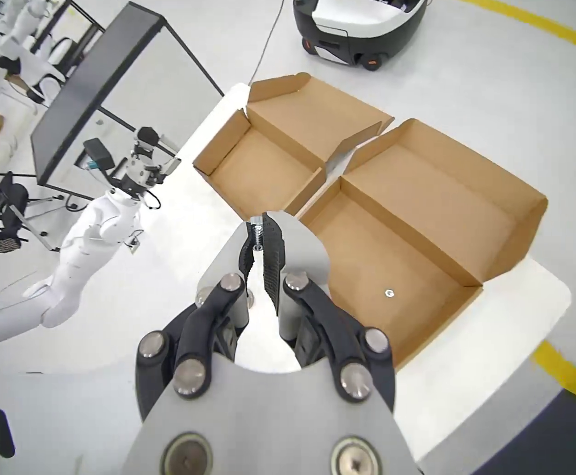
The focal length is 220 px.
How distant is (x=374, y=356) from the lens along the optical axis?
6.9 centimetres

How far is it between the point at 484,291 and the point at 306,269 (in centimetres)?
46.9

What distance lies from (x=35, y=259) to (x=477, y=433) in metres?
4.131

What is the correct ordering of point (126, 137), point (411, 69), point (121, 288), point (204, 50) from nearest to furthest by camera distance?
point (126, 137) → point (411, 69) → point (121, 288) → point (204, 50)

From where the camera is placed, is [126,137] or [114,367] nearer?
[114,367]

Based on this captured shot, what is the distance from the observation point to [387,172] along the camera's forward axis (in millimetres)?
473

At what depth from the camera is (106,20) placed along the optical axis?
2268 millimetres

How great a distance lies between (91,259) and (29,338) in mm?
2684

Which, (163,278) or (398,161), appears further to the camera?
(163,278)

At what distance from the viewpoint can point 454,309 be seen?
375 mm

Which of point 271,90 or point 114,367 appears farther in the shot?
point 271,90

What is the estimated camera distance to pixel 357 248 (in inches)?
19.28

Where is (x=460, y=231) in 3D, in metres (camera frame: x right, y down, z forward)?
(0.308, -0.010, 0.402)

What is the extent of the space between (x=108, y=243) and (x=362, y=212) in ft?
1.935

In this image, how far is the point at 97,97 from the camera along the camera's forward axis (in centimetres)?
60.4

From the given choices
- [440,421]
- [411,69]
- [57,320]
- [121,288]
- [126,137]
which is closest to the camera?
[440,421]

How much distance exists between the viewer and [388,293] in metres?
0.454

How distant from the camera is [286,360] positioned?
19.61 inches

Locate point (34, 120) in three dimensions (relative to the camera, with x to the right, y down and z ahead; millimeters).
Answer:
(-3088, -1420, 2248)

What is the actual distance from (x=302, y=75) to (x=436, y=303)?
69.9 cm

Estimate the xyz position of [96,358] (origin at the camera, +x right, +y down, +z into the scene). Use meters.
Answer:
(-1.557, 0.985, 1.671)

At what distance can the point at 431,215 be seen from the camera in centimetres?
41.9

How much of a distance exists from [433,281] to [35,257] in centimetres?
382.9
